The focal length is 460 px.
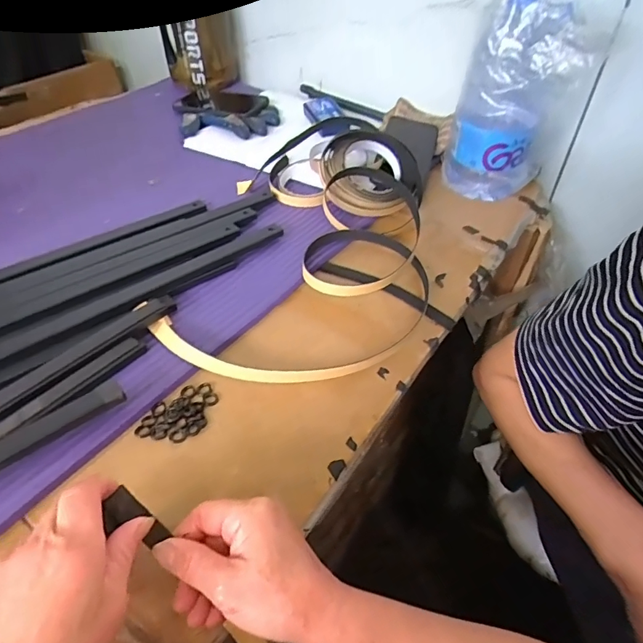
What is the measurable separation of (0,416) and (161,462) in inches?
5.28

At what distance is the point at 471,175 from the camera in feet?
2.10

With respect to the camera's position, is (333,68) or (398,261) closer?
(398,261)

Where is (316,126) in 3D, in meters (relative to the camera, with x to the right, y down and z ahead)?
(-0.006, -0.308, 0.732)

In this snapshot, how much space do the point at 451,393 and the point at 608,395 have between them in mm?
546

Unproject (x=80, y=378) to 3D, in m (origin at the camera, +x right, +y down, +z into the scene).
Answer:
(-0.204, 0.049, 0.398)

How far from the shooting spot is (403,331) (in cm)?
45.8

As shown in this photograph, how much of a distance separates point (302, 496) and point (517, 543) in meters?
0.48

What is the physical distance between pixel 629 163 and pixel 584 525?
48.6cm

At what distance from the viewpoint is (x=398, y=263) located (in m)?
0.52

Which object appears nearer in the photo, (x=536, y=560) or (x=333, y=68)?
(x=536, y=560)

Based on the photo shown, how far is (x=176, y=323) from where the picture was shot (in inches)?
18.17

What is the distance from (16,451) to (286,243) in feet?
1.10

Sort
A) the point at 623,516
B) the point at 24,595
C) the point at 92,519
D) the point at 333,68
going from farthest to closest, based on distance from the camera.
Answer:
the point at 333,68, the point at 623,516, the point at 92,519, the point at 24,595

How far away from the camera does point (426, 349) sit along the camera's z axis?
461 millimetres

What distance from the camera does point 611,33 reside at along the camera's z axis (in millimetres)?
565

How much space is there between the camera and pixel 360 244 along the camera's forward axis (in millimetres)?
558

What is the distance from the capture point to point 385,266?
52.5 centimetres

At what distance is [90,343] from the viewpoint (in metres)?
0.43

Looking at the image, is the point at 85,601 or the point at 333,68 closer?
the point at 85,601

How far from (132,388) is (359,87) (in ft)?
2.20

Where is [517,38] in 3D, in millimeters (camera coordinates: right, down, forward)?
(225, -324, 523)

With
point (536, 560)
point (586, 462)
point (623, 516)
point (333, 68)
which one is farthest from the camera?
point (333, 68)
